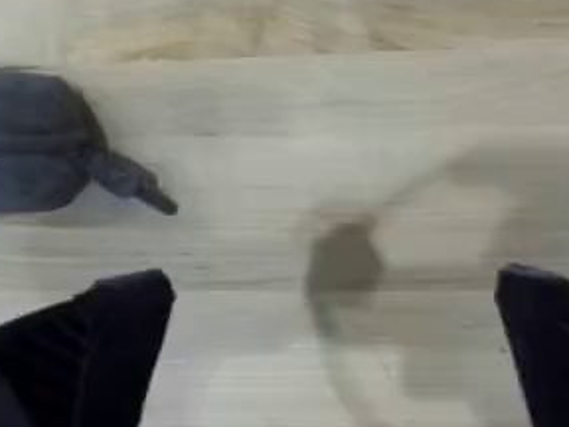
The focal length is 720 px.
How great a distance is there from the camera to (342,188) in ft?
1.366

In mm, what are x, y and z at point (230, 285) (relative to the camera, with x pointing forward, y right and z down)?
(427, -32, 43)

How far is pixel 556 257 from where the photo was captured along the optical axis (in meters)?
0.395

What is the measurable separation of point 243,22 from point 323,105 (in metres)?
0.068

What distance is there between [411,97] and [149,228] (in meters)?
0.172

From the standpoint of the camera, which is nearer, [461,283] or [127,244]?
[461,283]

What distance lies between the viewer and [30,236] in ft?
1.474

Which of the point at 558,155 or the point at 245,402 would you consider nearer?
the point at 558,155

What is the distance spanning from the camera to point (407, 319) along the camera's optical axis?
0.408 meters

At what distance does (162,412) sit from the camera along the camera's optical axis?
0.433 m

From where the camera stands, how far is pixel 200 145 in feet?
1.417

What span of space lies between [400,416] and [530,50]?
220 mm

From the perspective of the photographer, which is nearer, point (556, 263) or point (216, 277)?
point (556, 263)

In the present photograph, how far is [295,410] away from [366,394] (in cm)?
4.3

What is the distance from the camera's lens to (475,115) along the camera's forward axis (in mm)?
404

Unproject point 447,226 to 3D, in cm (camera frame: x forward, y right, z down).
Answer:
(40.6, 9.3, 0.7)

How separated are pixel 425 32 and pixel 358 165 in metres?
0.084

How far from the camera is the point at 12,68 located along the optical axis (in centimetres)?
45.4

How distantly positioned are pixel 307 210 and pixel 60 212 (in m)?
0.151

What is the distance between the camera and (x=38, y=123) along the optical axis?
1.296 feet

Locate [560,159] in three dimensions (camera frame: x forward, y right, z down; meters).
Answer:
(0.395, 0.154, -0.030)
